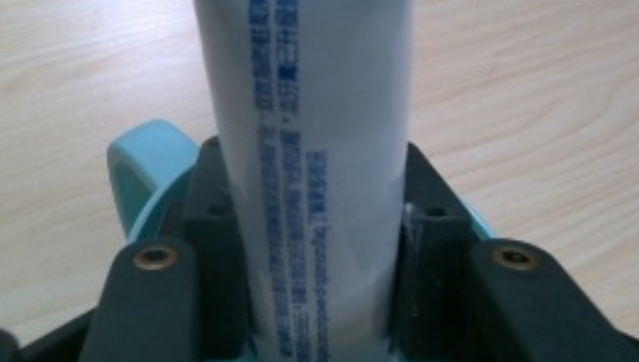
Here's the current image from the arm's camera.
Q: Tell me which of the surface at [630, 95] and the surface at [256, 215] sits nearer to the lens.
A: the surface at [256, 215]
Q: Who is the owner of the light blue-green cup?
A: The owner of the cup cannot be determined from the photograph.
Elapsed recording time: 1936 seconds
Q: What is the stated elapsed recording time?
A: 1936 seconds
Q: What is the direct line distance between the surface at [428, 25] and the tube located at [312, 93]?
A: 0.323 meters
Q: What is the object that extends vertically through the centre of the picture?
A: It is a whitish tube bearing blue printed text.
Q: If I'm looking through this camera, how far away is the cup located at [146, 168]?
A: 0.126 meters
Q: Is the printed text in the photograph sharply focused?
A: No, the printed text appears somewhat blurred.
